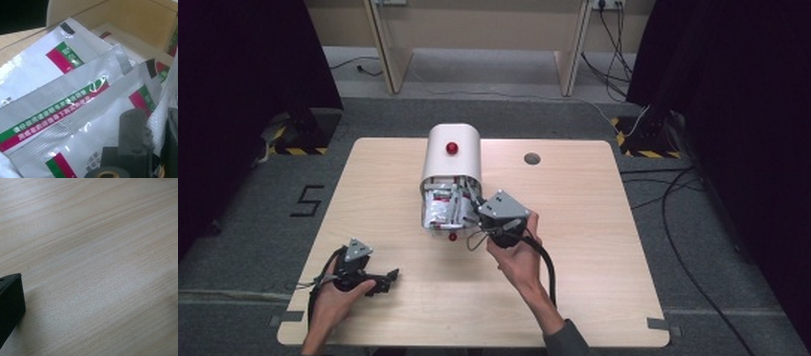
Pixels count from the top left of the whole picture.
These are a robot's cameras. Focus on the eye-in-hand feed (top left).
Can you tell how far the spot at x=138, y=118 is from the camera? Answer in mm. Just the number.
97
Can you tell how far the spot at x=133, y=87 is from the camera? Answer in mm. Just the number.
135
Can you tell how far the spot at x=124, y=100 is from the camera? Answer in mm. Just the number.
131
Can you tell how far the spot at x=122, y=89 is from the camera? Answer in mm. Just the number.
132
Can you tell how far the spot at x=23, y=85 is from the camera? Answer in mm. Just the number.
163
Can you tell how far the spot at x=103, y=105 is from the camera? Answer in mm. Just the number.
126
